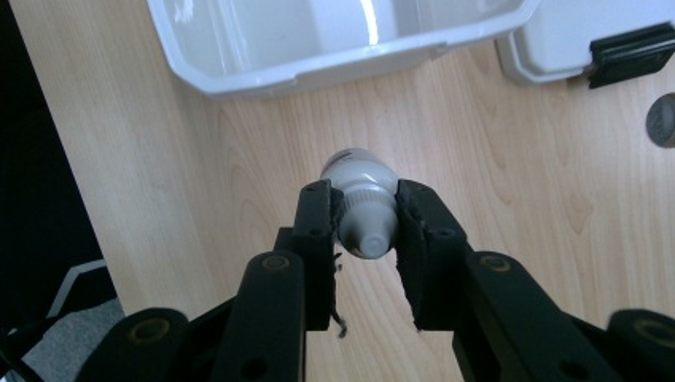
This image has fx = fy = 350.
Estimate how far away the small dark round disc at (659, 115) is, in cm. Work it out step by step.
Physical size: about 4.4 cm
Endpoints: (659, 97), (659, 147)
Apparent size = 147 - 97 = 50 px
Distance = focal length * physical size / apparent size = 350 * 4.4 / 50 = 30.8 cm
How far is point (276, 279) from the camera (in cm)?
6.6
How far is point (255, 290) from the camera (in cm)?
6.3
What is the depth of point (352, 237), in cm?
9.4
